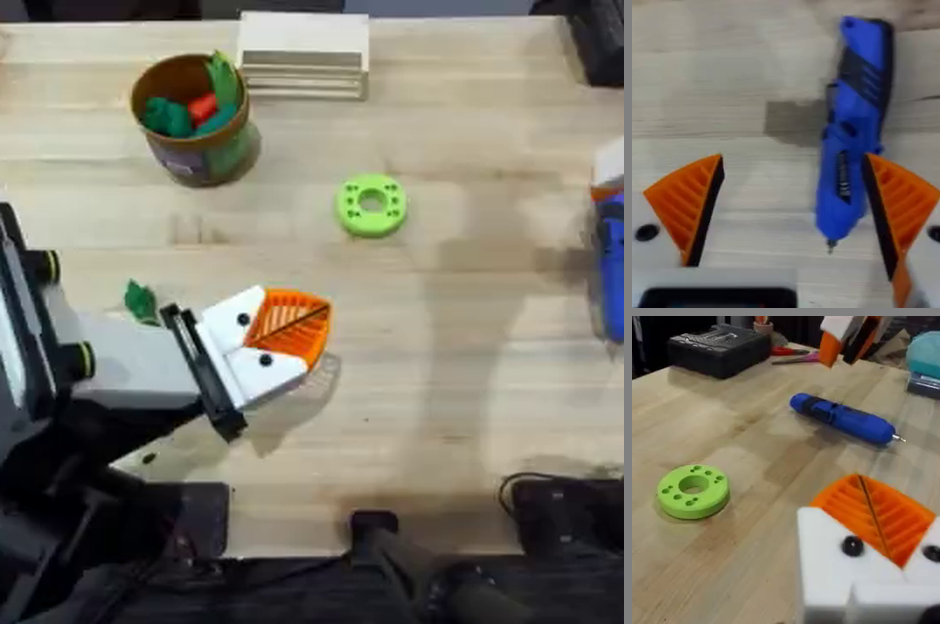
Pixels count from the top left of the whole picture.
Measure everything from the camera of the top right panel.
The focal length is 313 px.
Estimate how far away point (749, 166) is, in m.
0.337
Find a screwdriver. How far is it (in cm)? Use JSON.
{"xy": [852, 163], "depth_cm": 27.3}
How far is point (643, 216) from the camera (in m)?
0.139
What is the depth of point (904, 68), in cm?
28.2
